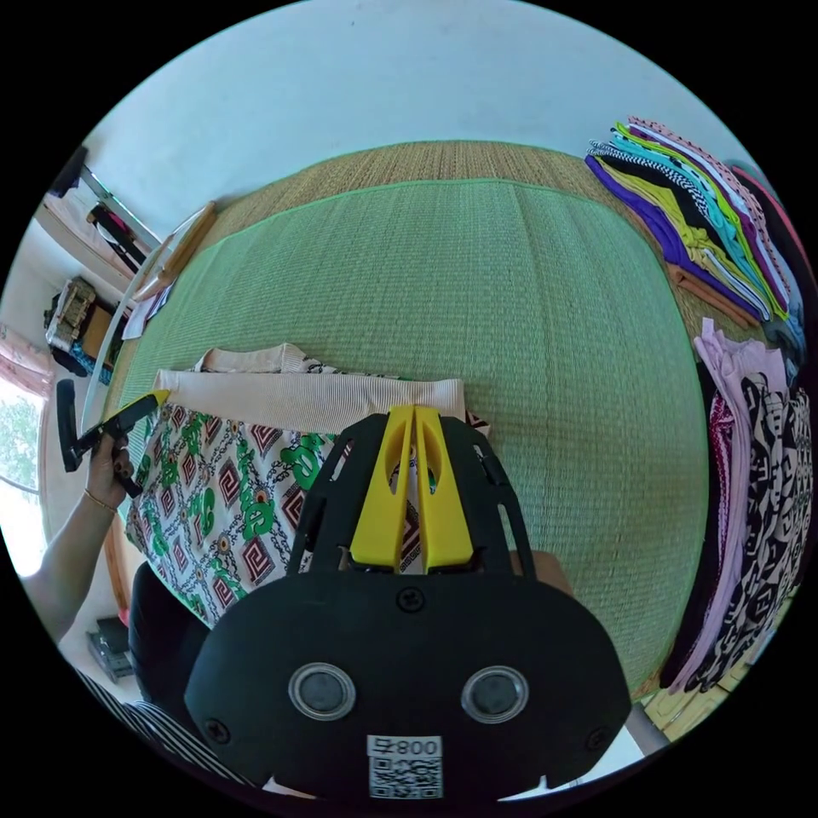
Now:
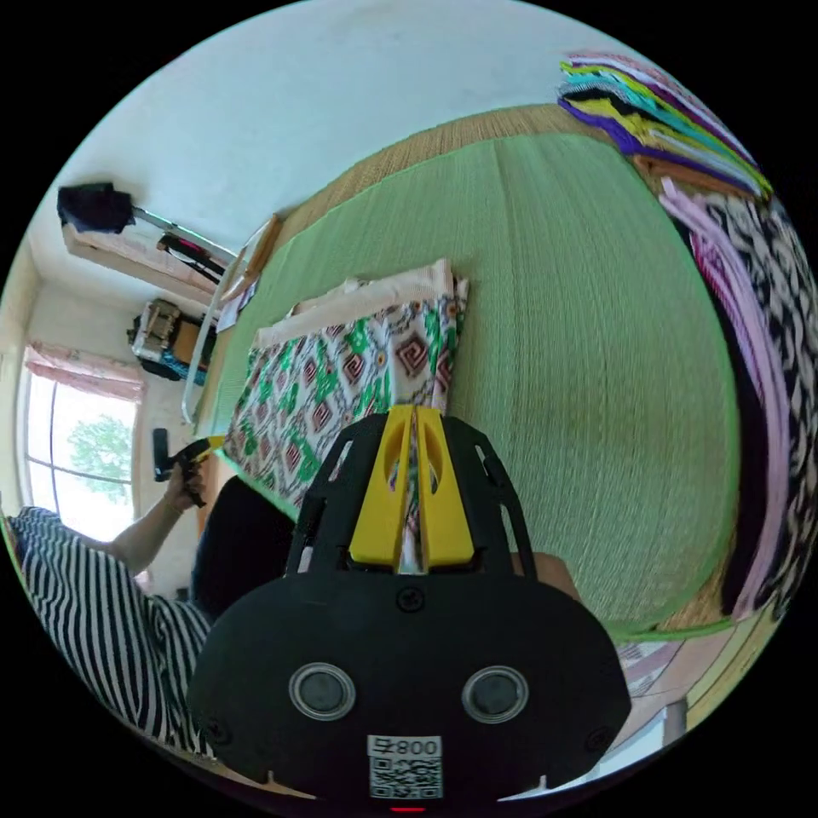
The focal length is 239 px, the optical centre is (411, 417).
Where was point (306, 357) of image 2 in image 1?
[222, 456]
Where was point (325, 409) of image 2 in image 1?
[263, 554]
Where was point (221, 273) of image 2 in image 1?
[141, 261]
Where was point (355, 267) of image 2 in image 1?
[301, 325]
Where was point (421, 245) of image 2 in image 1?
[417, 330]
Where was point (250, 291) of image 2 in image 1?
[163, 298]
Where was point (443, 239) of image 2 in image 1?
[456, 331]
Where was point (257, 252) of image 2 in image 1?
[180, 248]
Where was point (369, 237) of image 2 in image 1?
[327, 277]
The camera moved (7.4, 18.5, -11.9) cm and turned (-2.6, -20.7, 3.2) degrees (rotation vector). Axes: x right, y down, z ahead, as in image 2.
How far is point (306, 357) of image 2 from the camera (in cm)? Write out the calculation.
In image 1: (222, 456)
Lens distortion: too large to triangulate
Depth by eye ≈ 48.8 cm
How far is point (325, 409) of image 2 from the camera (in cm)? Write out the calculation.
In image 1: (263, 554)
Lens distortion: too large to triangulate
Depth by eye ≈ 41.6 cm
